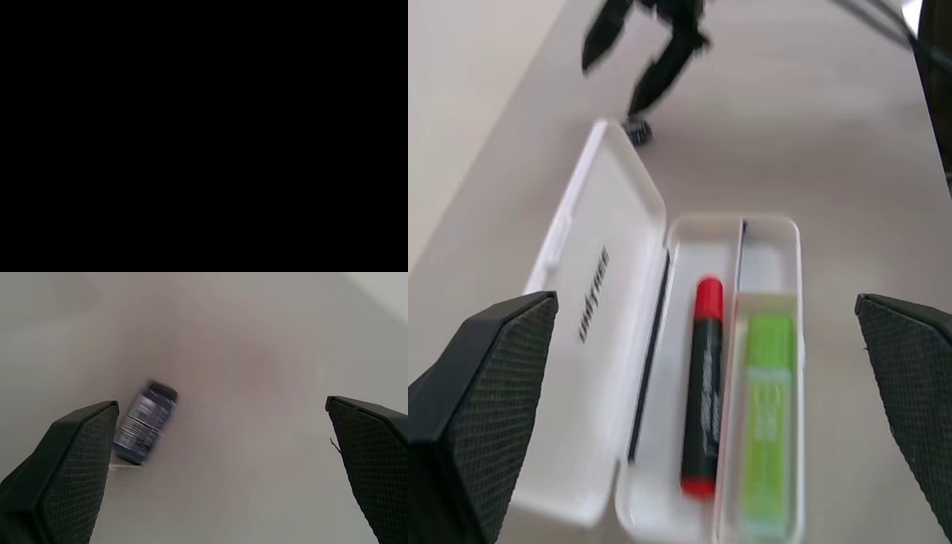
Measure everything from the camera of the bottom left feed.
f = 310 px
The tiny dark cylinder seen at x=145, y=423 — how long is it? Answer: 3.2 cm
what depth is the tiny dark cylinder seen at x=145, y=423 at Answer: 11.4 cm
